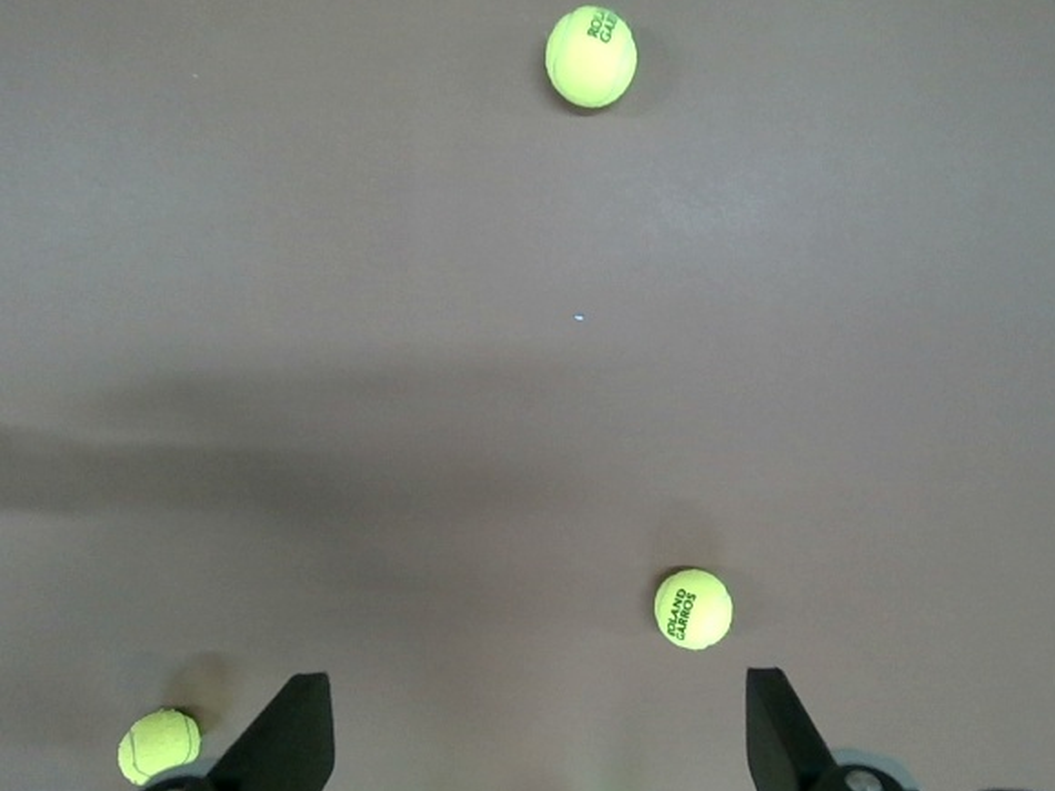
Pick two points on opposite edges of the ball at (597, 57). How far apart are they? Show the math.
Actual span ~ 6.6 cm
Endpoints: (546, 57), (635, 57)
Span in pixels = 635 - 546 = 89 px
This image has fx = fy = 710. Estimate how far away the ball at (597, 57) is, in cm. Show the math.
Depth = focal length * actual span / span in pixels = 710 * 6.6 / 89 = 52.7 cm
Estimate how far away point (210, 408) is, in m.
0.621
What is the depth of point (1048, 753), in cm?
69.1
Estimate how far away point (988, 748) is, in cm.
69.0
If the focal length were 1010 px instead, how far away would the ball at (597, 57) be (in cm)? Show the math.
Depth = focal length * actual span / span in pixels = 1010 * 6.6 / 89 = 74.9 cm
